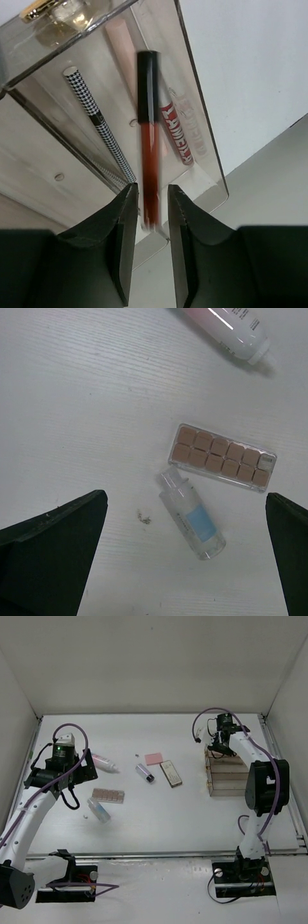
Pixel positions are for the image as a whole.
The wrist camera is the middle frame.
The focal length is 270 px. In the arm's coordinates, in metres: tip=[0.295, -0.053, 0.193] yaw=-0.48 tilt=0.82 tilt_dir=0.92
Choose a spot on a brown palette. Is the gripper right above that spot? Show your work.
Brown palette: at (222, 457)
Going straight down, the gripper lands at: (166, 470)
Gap right in the image ≈ 0.069 m
Gap up in the image ≈ 0.012 m
Image right, in the arm's axes = (cos(yaw), sin(yaw)) = (cos(-0.48), sin(-0.48)) = (0.887, -0.462)
Image up, in the arm's axes = (-sin(yaw), cos(yaw)) = (0.462, 0.887)
Move = gap right × image right + gap up × image up = 0.069 × (0.887, -0.462) + 0.012 × (0.462, 0.887) = (0.067, -0.021) m
New position = tip + move = (0.295, -0.053) + (0.067, -0.021) = (0.362, -0.074) m
Distance to move = √(0.067² + (-0.021)²) = 0.070 m
Lined up (within 0.02 m)? 0.070 ≥ 0.02, so no
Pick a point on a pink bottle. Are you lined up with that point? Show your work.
Pink bottle: at (225, 323)
Going straight down, the gripper lands at: (166, 470)
Gap right in the image ≈ 0.061 m
Gap up in the image ≈ 0.155 m
Image right, in the arm's axes = (cos(yaw), sin(yaw)) = (cos(-0.48), sin(-0.48)) = (0.887, -0.462)
Image up, in the arm's axes = (-sin(yaw), cos(yaw)) = (0.462, 0.887)
Move = gap right × image right + gap up × image up = 0.061 × (0.887, -0.462) + 0.155 × (0.462, 0.887) = (0.126, 0.109) m
New position = tip + move = (0.295, -0.053) + (0.126, 0.109) = (0.421, 0.056) m
Distance to move = √(0.126² + 0.109²) = 0.167 m
Lined up (within 0.02 m)? 0.167 ≥ 0.02, so no
